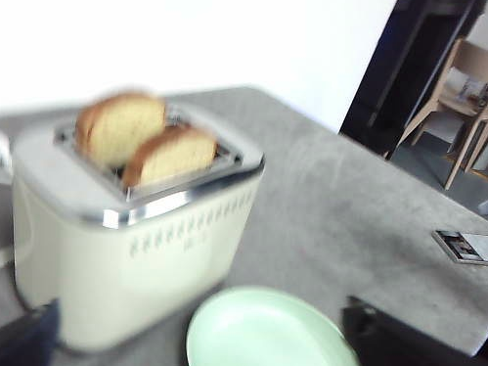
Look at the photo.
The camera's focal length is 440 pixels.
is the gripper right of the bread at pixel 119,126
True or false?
True.

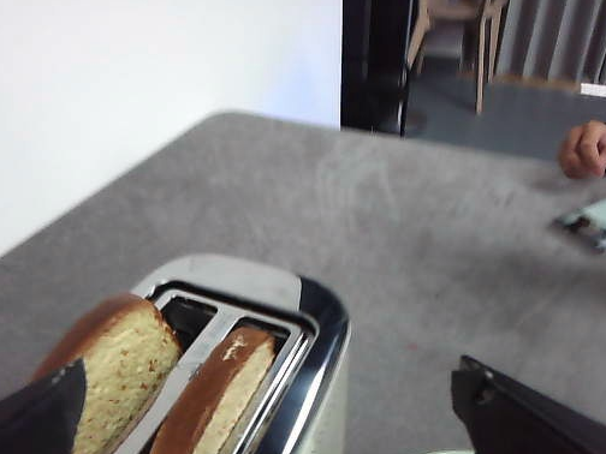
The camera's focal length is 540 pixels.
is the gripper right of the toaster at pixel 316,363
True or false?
False.

